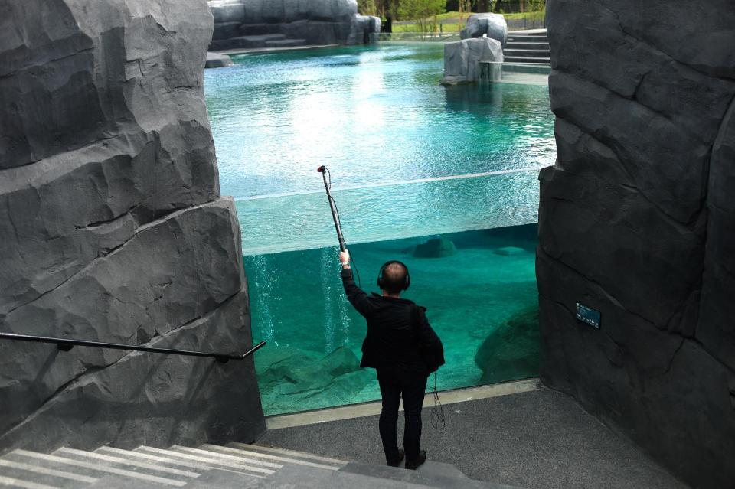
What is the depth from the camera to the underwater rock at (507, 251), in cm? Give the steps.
Edge pixels: (493, 252), (525, 250)
Actual size across the line of sight ≈ 32.4 cm
Size in pixels = √((525 − 493)² + (252 − 250)²) = 32 px
Focal length ≈ 750 px
Depth = focal length × actual size ÷ size in pixels = 750 × 32.4 ÷ 32 = 759.4 cm
